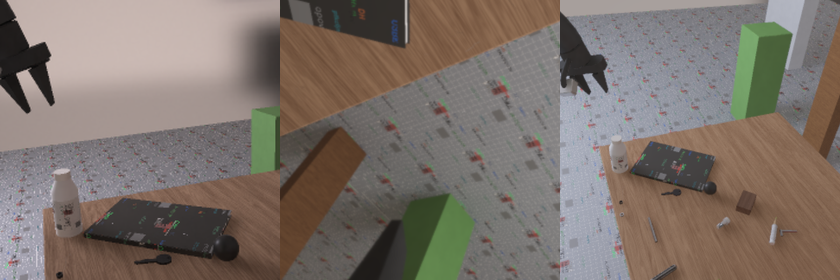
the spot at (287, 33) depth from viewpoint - 0.41 m
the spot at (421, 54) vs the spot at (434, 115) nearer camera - the spot at (421, 54)
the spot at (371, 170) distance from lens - 2.20 m
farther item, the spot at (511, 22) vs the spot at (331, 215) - the spot at (331, 215)
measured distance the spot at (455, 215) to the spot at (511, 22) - 1.84 m
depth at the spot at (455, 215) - 2.07 m
